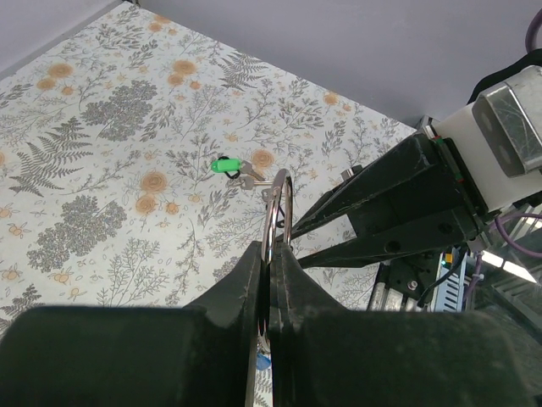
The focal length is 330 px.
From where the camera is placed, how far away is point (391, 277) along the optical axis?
1.598 feet

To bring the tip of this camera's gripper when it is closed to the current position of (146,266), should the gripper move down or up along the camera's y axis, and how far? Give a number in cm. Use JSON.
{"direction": "down", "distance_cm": 6.0}

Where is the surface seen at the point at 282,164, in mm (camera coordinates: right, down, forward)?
(16, -74, 570)

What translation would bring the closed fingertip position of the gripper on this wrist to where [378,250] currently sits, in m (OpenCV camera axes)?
(0.070, 0.008, 0.057)

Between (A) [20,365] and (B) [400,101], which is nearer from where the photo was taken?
(A) [20,365]

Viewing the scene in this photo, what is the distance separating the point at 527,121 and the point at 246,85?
0.58 m

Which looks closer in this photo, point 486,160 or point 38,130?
point 486,160

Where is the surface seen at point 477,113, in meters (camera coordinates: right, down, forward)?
(0.098, -0.046, 0.157)

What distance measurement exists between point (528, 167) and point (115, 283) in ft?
1.44

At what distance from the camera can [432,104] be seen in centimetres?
68.7

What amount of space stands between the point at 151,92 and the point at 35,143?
8.13 inches

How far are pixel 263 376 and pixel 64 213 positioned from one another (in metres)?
0.35

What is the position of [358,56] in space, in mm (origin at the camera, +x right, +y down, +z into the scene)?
(175, -310, 671)

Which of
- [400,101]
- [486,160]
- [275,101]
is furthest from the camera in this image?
[400,101]

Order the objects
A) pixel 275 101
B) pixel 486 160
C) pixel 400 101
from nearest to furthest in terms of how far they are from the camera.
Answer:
1. pixel 486 160
2. pixel 275 101
3. pixel 400 101

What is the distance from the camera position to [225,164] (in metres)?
0.54

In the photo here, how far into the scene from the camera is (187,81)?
2.079 ft

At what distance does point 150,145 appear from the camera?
542mm

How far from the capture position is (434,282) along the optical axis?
45.4 centimetres

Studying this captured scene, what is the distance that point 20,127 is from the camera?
0.52 metres

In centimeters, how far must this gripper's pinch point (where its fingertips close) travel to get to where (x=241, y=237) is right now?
34.1

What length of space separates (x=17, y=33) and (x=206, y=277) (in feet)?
1.85

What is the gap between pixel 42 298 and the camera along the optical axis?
39.8 centimetres

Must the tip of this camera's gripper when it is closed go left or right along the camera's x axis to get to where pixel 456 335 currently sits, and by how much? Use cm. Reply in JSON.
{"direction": "right", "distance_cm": 2.2}

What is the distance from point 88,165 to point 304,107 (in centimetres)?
40.1

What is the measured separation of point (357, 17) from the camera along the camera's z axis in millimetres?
616

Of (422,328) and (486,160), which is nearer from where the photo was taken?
(422,328)
